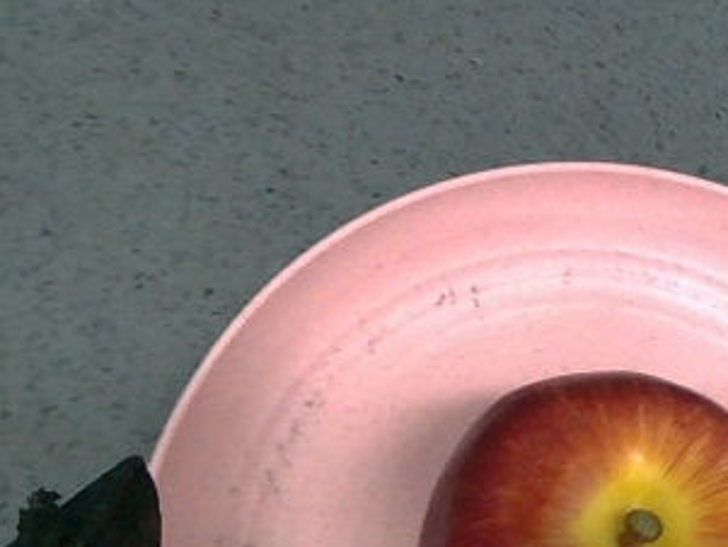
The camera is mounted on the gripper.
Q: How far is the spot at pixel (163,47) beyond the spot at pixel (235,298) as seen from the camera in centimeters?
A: 4.6 cm.
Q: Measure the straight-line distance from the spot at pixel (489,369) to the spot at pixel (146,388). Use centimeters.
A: 9.1 cm.
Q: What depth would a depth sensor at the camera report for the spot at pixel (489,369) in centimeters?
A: 25.6 cm.
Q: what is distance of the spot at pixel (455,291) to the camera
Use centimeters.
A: 26.0 cm.
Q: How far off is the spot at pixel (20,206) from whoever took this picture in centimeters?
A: 29.1 cm.
